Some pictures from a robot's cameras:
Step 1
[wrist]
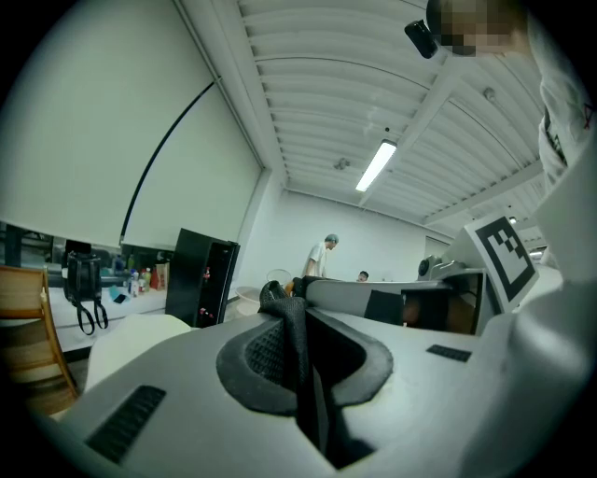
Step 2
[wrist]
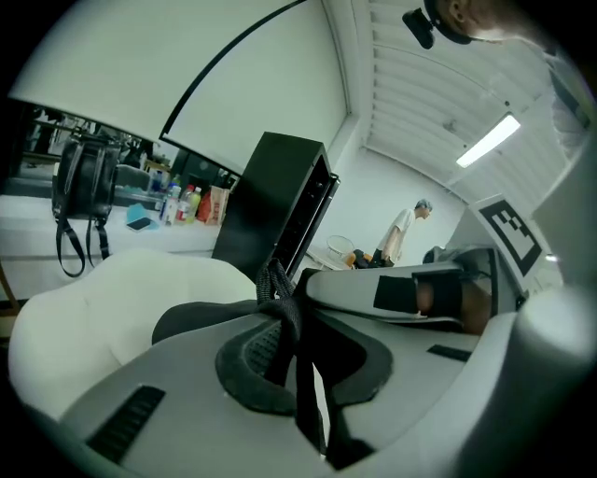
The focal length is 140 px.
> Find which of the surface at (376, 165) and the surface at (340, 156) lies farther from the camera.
The surface at (376, 165)
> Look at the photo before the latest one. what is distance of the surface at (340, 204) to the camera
3.31 meters
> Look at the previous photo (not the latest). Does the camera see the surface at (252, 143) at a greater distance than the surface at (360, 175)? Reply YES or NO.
NO
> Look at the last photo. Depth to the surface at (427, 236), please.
2.16 meters
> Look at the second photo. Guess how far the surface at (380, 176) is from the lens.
2.45 meters
